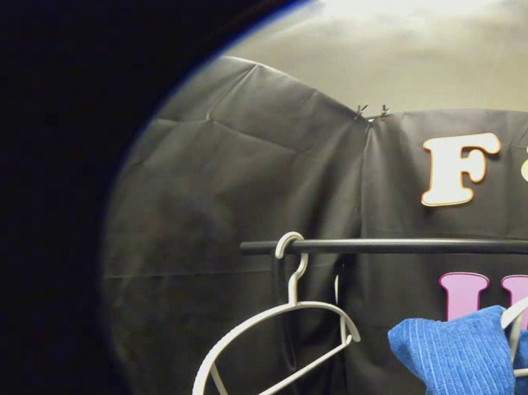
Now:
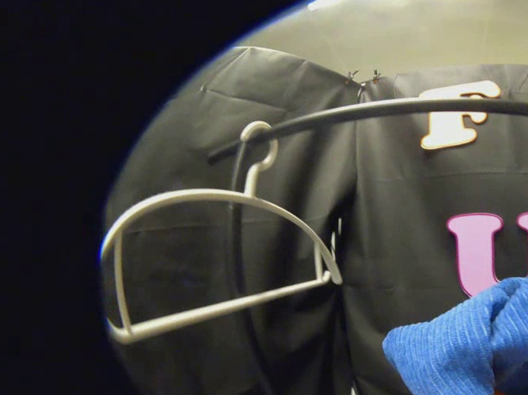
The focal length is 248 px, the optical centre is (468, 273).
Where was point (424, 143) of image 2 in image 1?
[425, 199]
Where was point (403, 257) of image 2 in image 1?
[399, 304]
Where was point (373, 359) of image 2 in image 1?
[367, 386]
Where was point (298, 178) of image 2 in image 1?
[308, 224]
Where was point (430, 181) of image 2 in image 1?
[427, 236]
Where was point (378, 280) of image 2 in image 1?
[375, 322]
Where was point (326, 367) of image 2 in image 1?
[326, 393]
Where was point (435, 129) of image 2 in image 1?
[436, 185]
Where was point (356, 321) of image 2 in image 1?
[354, 354]
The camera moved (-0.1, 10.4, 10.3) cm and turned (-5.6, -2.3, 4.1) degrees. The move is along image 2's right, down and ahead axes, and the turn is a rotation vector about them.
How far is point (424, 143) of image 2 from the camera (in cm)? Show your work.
In image 1: (425, 199)
Lens distortion: too large to triangulate
Estimated depth ≈ 65.3 cm
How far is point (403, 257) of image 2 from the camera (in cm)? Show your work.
In image 1: (399, 304)
Lens distortion: too large to triangulate
Estimated depth ≈ 68.5 cm
